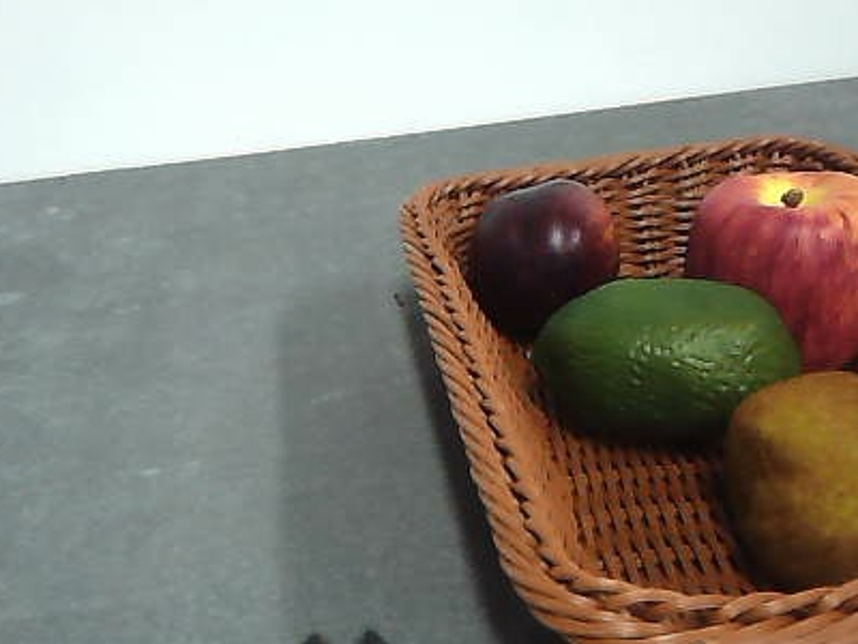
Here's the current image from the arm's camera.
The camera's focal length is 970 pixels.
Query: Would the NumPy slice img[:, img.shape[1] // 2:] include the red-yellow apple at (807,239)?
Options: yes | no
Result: yes
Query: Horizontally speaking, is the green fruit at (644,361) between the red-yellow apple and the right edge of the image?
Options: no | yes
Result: no
